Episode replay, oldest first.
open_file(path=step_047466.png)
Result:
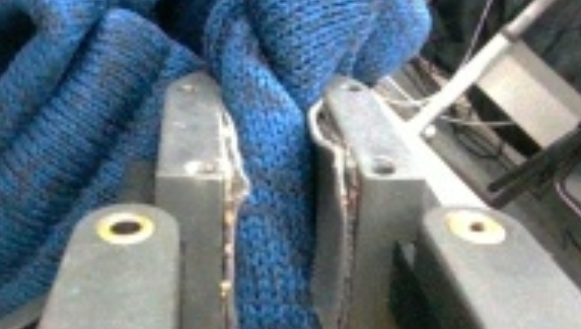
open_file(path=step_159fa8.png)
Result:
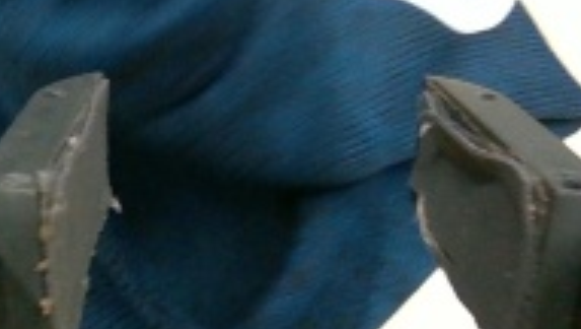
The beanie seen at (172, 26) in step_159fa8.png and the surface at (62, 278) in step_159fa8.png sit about 4.6 cm from each other.
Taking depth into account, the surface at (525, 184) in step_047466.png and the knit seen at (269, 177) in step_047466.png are 121.9 cm apart.
